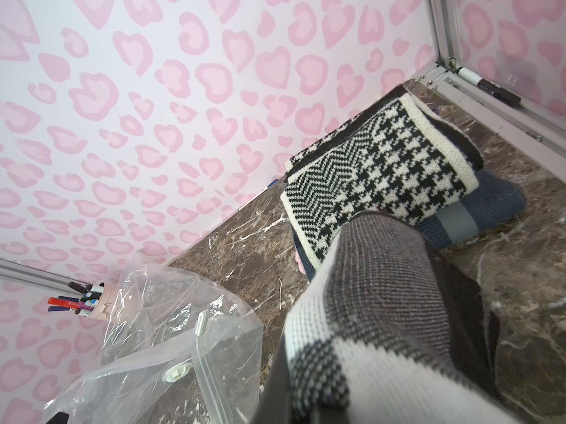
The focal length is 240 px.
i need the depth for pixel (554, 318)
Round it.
22 cm.
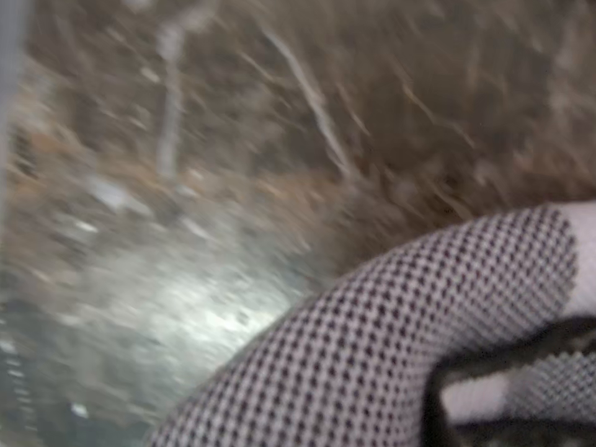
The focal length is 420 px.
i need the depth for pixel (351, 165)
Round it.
10 cm.
